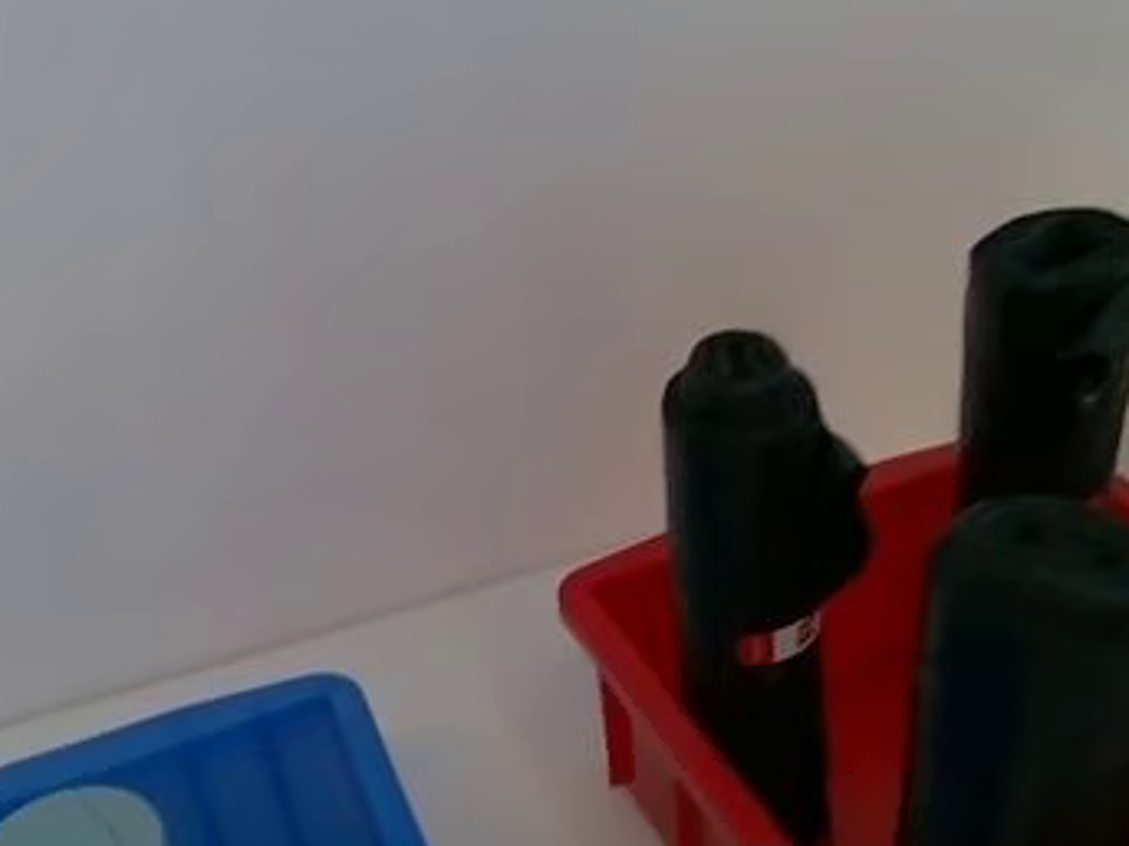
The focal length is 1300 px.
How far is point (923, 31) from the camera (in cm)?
45.6
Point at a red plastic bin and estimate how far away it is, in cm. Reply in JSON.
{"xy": [640, 702], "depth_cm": 34.8}
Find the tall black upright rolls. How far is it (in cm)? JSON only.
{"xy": [755, 492], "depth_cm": 30.1}
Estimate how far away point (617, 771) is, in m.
0.410
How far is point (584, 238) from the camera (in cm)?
45.6
